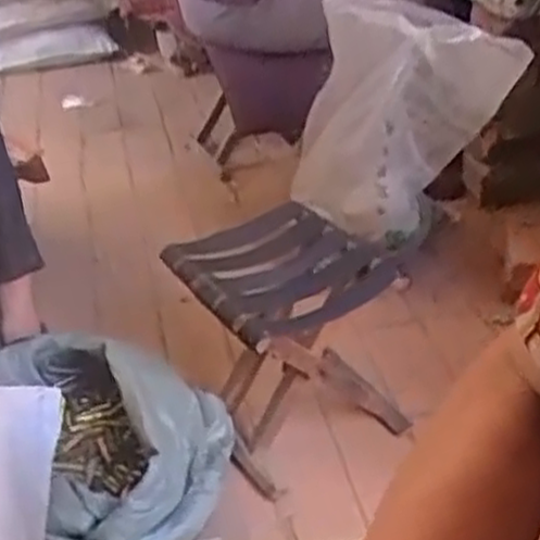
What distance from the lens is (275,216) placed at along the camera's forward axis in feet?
4.33

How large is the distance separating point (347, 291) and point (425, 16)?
51.8cm

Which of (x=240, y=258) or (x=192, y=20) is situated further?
(x=192, y=20)

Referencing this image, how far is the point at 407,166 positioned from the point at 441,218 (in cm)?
38.1

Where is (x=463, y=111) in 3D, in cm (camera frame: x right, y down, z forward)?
(31.5, -25.7, 138.7)

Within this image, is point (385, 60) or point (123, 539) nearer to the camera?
point (123, 539)

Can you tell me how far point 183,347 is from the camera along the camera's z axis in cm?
142.8

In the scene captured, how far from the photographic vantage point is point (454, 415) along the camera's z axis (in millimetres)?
371

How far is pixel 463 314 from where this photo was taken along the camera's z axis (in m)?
1.56

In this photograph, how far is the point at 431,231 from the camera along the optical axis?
1.71 meters

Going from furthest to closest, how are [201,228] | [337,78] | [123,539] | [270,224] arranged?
[201,228] → [337,78] → [270,224] → [123,539]

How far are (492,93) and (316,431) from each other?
62.3cm

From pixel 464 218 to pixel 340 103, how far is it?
0.43 meters

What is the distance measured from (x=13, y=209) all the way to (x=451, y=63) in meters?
0.72

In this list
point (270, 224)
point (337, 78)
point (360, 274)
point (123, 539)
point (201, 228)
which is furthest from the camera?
point (201, 228)

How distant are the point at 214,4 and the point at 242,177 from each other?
553 mm

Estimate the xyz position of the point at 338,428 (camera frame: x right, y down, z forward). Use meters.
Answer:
(0.102, 0.236, 1.240)

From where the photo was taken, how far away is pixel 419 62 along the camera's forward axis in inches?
54.52

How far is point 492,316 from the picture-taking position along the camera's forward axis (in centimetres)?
156.3

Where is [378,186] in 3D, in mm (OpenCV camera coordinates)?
(193, -147, 1508)

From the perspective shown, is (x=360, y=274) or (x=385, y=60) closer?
(x=360, y=274)

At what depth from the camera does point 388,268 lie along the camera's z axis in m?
1.14

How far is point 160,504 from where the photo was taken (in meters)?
1.09
